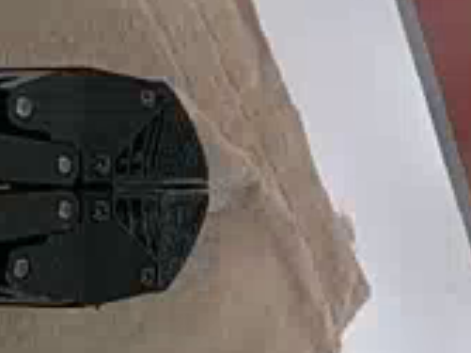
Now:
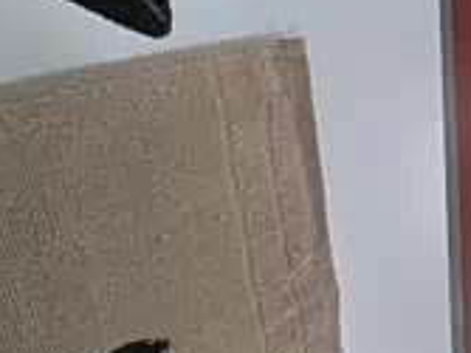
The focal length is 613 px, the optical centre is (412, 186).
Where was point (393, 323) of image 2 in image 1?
[372, 155]
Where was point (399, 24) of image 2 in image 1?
out of view
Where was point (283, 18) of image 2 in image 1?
out of view
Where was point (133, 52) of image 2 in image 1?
out of view
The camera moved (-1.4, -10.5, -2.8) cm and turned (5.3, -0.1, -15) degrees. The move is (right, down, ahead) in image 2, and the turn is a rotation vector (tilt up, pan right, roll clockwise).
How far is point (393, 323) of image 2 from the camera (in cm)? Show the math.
Match in image 1: (372, 155)
Lens distortion: small
With the camera's turn undone = (372, 155) rotated by (-5.3, 0.1, 15) degrees = (375, 202)
Disparity in y = 202 - 323 = -121 px
Pixels from centre = 202 - 186 = 16 px
Depth = (focal length · move down - pixels from centre · move ahead) / disparity = (613 · (-10.5) - 16 · (-2.8)) / (-121) = (-6436.5 - (-44.8)) / (-121) = -6391.7 / (-121) = 52.8 cm
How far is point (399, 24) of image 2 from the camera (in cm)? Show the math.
Match in image 1: out of view, so can't triangulate
Depth by eye ≈ 48.0 cm
